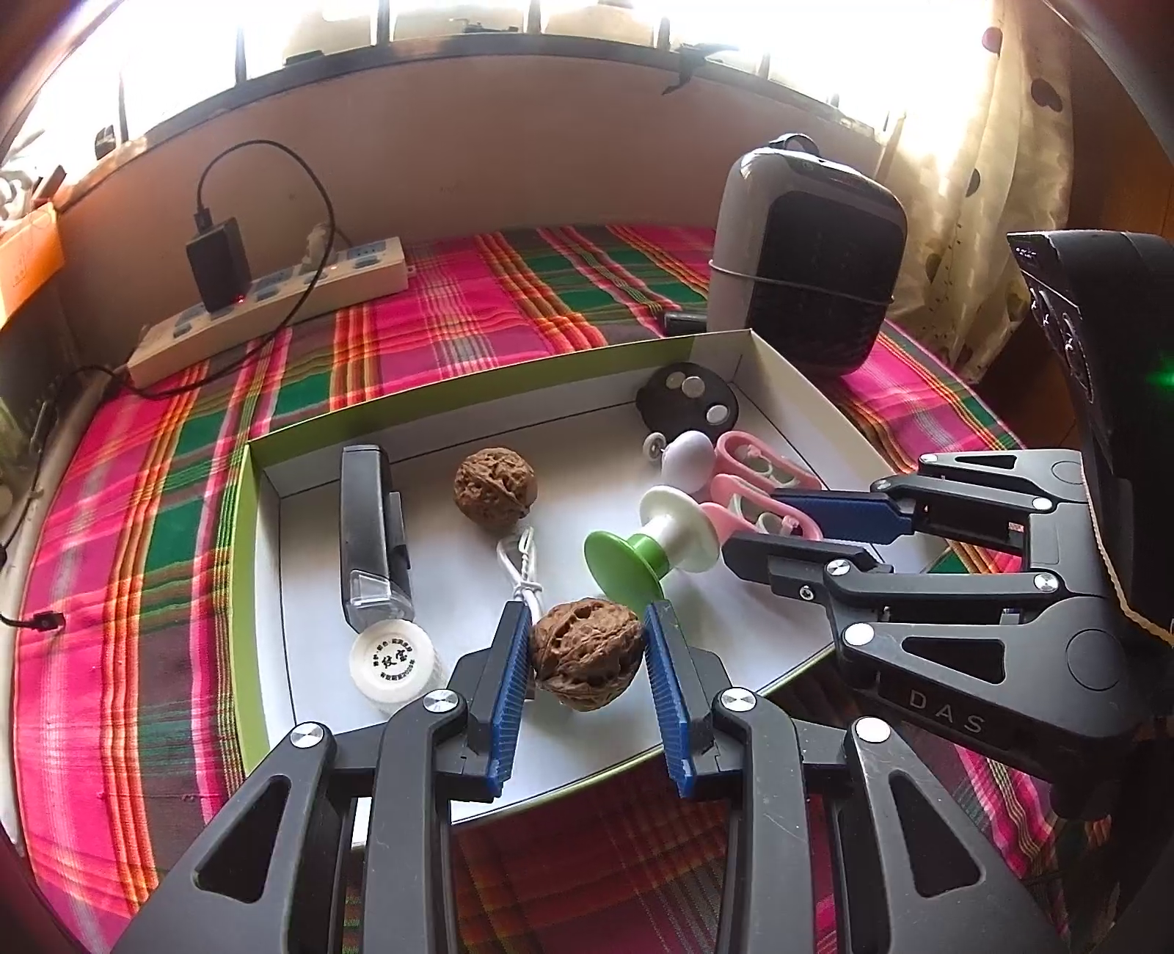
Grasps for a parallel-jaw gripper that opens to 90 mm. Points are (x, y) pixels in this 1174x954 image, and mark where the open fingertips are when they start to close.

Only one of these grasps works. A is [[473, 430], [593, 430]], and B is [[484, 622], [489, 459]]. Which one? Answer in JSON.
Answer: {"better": "B", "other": "misses"}

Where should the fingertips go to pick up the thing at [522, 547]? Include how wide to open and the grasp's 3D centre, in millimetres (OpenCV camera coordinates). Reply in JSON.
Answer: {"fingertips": [[427, 524], [568, 500]], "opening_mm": 54, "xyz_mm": [-33, 5, 165]}

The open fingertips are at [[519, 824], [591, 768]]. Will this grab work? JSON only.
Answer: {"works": false, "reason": "too_narrow"}

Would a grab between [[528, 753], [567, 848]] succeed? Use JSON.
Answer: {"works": true}

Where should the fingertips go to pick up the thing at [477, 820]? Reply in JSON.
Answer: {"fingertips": [[539, 756], [576, 836]]}

